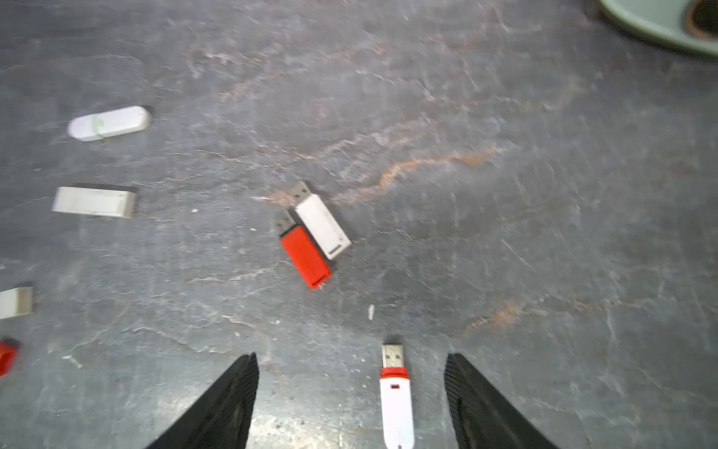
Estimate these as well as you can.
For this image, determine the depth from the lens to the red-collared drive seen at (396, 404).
5.8in
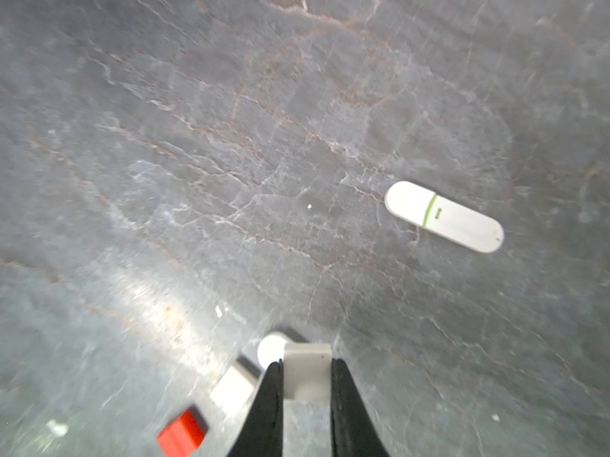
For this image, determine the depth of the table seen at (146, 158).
5.7in
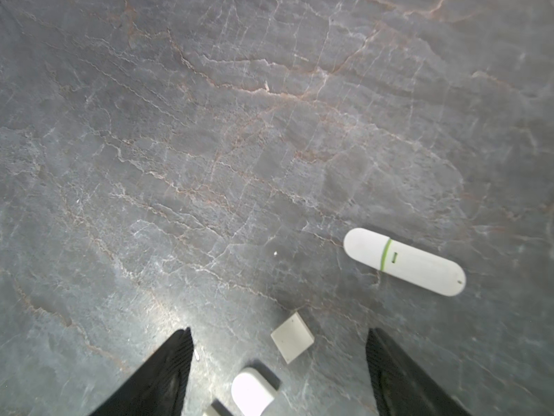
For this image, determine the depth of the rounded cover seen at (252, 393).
4.8in
